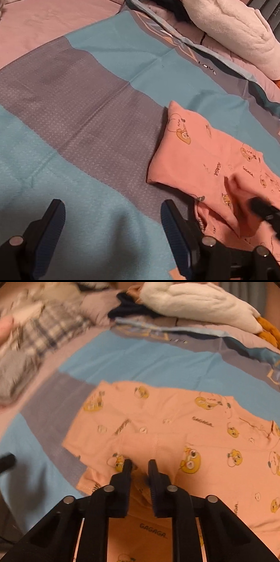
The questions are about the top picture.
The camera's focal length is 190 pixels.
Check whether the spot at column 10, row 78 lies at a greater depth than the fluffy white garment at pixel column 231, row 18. no
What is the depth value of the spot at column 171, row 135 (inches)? about 9.4 inches
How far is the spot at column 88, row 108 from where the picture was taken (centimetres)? about 23.3 centimetres
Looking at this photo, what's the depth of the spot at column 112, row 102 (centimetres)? about 25.7 centimetres
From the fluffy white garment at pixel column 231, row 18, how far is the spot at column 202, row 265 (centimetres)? about 63.0 centimetres
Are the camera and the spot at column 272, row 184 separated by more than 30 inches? no
